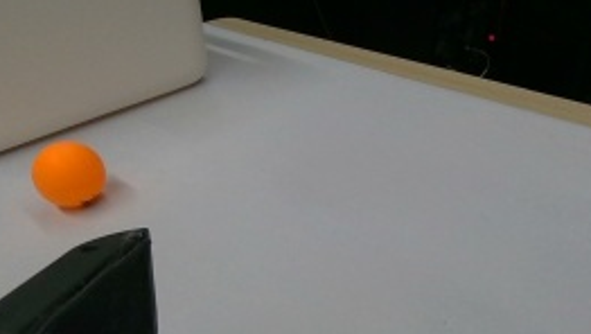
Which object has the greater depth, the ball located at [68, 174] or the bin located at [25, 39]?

bin

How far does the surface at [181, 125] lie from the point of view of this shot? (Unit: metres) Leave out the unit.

0.412

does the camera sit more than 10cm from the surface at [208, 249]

Yes.

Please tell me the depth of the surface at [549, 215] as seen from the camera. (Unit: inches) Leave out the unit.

10.4

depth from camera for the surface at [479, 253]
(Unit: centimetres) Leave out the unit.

24.3

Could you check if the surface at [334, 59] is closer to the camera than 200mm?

No.

